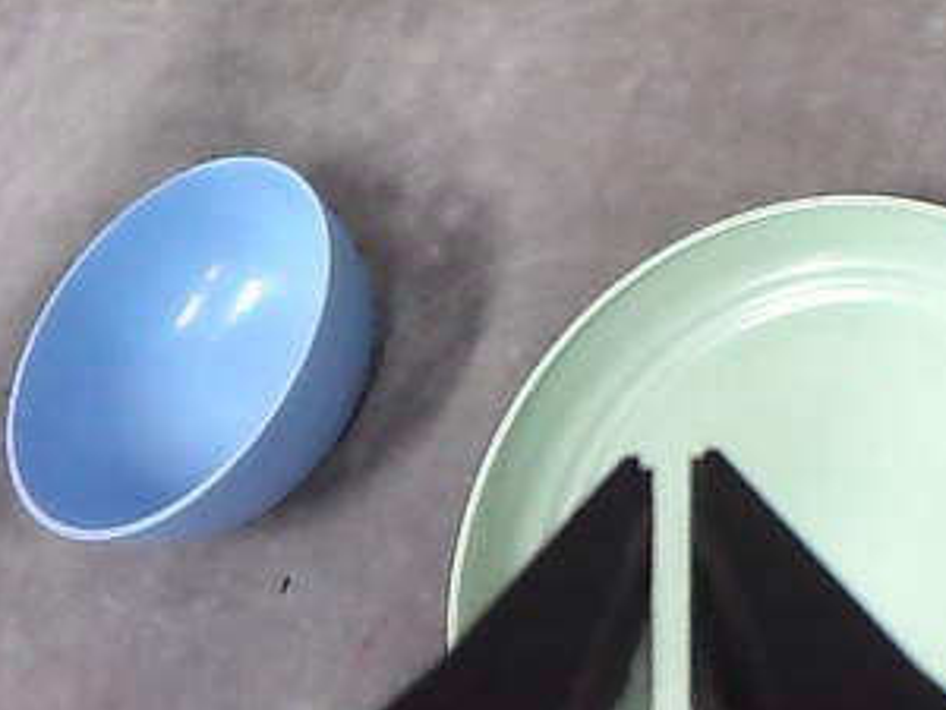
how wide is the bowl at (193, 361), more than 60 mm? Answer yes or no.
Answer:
yes
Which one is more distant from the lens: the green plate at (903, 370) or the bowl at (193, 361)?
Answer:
bowl
